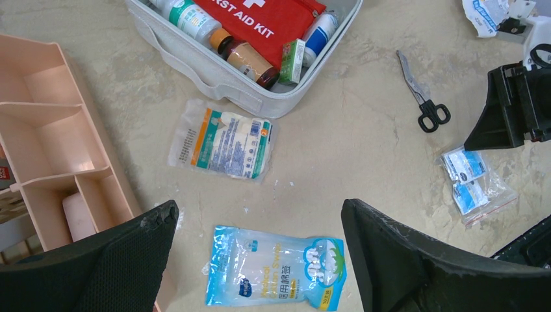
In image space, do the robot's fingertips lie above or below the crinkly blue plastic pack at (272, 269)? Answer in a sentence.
The robot's fingertips appear above the crinkly blue plastic pack at (272, 269) in the shot.
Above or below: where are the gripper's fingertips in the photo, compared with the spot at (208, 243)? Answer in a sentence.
In the photo, the gripper's fingertips are above the spot at (208, 243).
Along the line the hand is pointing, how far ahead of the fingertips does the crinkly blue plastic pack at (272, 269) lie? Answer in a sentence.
Ignoring sideways offset, the crinkly blue plastic pack at (272, 269) is ahead of the fingertips along the gripper's pointing direction by 5.0 centimeters.
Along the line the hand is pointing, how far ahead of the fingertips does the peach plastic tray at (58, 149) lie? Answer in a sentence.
Ignoring sideways offset, the peach plastic tray at (58, 149) is ahead of the fingertips along the gripper's pointing direction by 13.8 centimeters.
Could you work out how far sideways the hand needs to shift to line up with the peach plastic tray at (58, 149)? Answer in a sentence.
The lateral offset of the peach plastic tray at (58, 149) from the gripper fingertips is 24.3 centimeters to the left.
